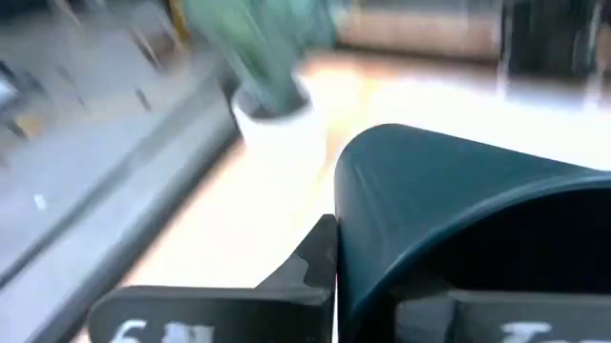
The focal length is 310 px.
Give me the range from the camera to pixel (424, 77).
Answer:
Approximately 0.429m.
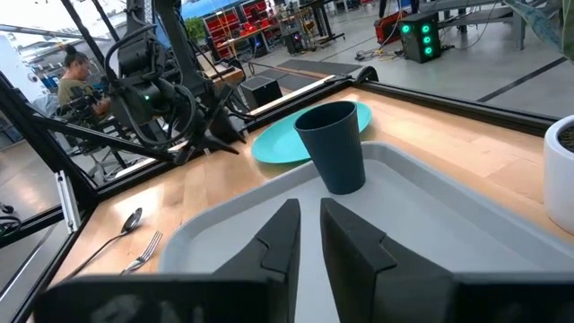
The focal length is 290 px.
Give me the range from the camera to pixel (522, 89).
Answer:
Approximately 2.083m.
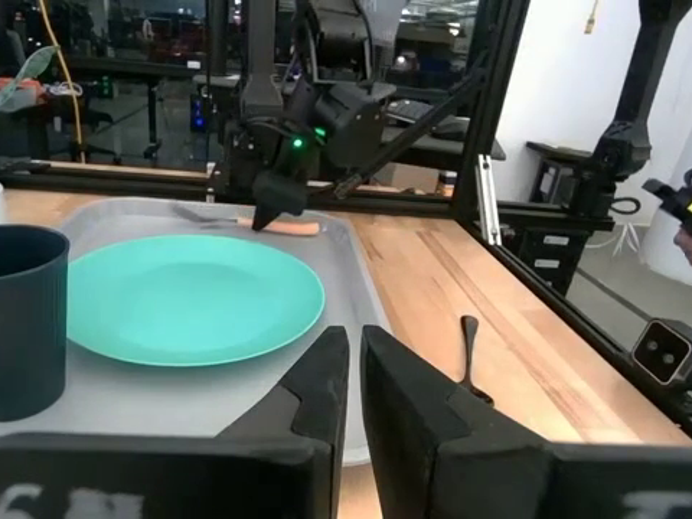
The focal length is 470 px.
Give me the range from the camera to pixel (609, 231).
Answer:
Approximately 0.877m.
